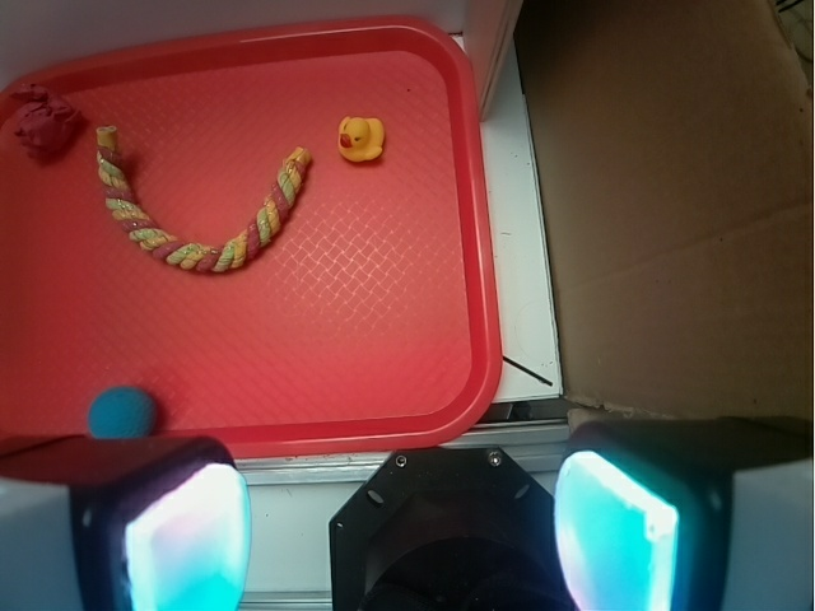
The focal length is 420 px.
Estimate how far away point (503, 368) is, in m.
0.283
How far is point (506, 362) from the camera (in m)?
0.283
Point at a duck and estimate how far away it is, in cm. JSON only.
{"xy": [361, 140], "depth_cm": 28.0}
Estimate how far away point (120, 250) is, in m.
0.293
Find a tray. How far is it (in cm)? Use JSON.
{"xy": [349, 343], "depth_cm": 28.1}
